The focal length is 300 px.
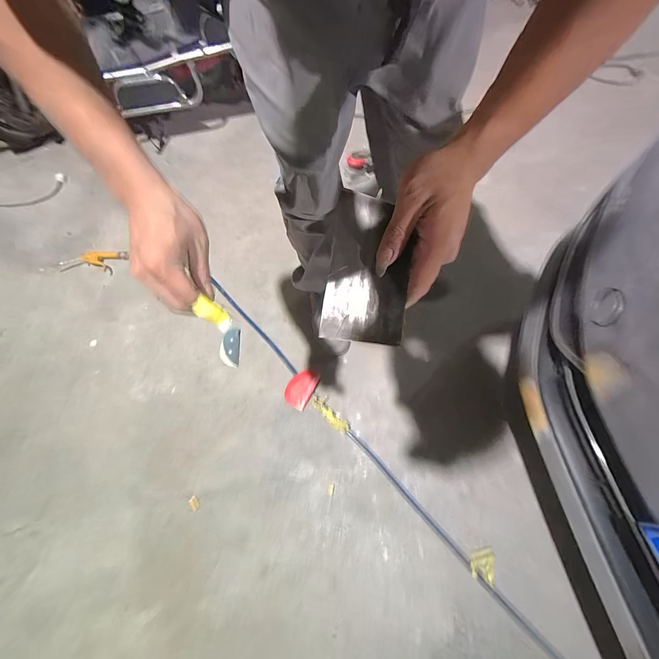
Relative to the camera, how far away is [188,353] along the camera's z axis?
2.993ft

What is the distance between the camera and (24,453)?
79.6 centimetres

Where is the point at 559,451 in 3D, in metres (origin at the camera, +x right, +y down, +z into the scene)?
(0.412, 0.219, 0.536)

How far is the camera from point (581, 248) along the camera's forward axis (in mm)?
592

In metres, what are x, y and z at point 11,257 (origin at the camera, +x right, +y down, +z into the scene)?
(-1.127, -0.255, 1.059)

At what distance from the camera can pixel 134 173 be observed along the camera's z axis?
292 millimetres

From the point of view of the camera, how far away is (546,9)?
0.273 metres

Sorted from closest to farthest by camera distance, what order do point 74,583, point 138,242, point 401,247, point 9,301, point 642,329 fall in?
point 401,247
point 138,242
point 642,329
point 74,583
point 9,301

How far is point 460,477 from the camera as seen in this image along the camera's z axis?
74.8cm

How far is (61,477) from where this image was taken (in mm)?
759

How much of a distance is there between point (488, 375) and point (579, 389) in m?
0.357

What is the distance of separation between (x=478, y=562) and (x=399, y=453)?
270 millimetres

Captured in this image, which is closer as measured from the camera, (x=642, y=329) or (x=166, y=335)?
(x=642, y=329)

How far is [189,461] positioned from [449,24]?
1000mm

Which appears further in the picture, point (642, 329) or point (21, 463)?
point (21, 463)

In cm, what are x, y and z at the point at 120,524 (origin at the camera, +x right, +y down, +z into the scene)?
(-50.2, 46.8, 71.7)

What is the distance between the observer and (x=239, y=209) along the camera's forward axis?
1152 millimetres

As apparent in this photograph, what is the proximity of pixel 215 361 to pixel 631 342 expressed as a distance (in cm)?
89.2

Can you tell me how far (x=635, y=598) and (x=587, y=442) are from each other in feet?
0.735

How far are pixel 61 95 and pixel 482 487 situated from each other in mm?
985

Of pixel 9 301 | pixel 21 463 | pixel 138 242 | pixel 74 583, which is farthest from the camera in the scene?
pixel 9 301

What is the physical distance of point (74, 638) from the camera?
620 millimetres

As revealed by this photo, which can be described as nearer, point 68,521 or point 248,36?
point 248,36
